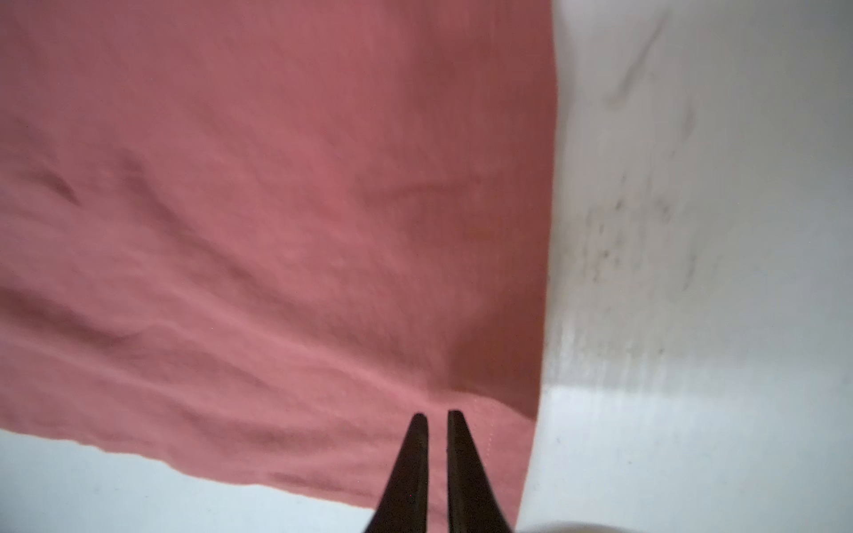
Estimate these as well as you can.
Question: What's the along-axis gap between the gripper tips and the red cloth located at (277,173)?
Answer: I'd say 32 millimetres.

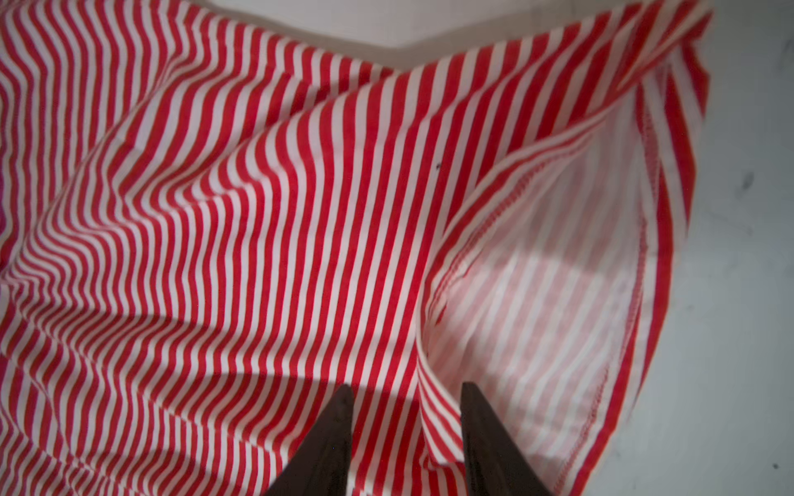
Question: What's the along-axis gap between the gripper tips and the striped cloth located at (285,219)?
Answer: I'd say 78 millimetres.

